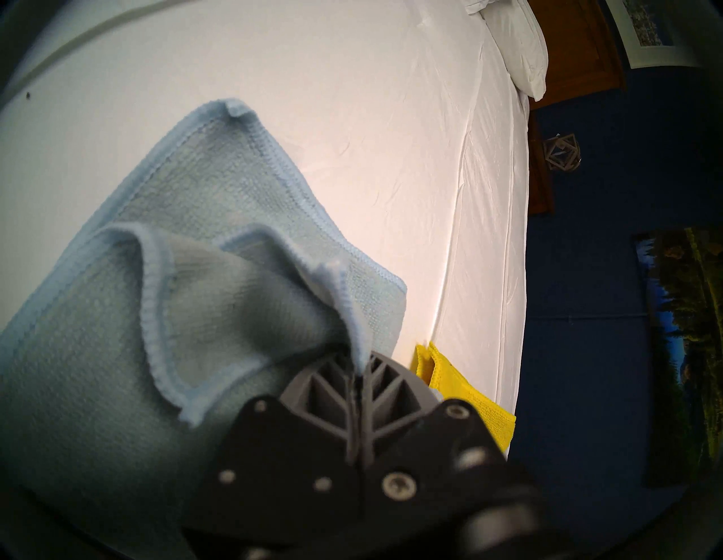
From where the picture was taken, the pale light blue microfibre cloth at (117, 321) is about 2.7 inches away.
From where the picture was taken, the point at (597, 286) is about 46.1 inches away.
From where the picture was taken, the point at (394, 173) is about 8.1 inches away.
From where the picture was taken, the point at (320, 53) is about 6.2 inches away.
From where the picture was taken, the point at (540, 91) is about 35.4 inches away.
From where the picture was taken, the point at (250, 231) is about 4.0 inches away.
